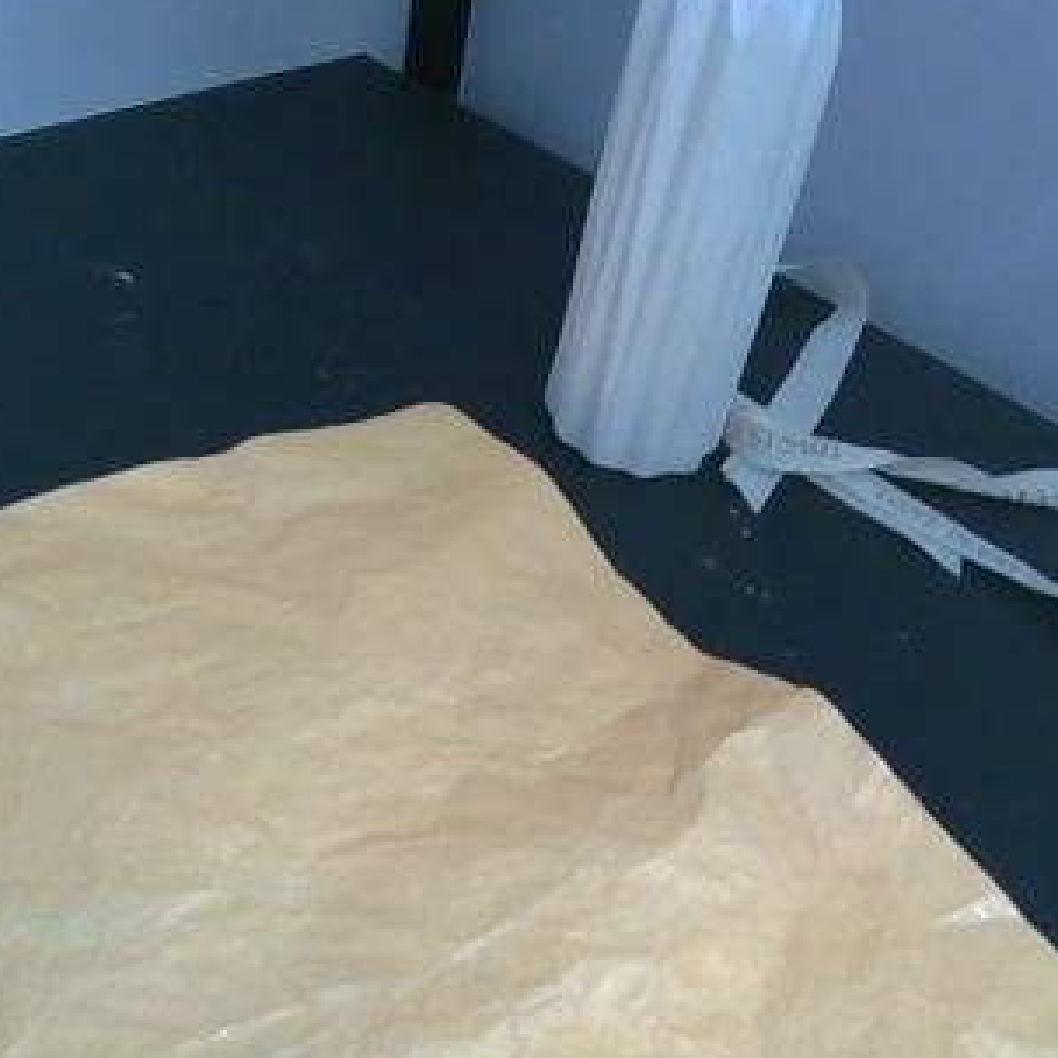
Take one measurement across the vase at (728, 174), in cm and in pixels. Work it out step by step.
True span ≈ 7.7 cm
Edges: (604, 141), (796, 192)
Span in the image = √((796 − 604)² + (192 − 141)²) = 199 px
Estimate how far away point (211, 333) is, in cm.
62.3
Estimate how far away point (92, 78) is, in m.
0.736
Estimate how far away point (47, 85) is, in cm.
71.5
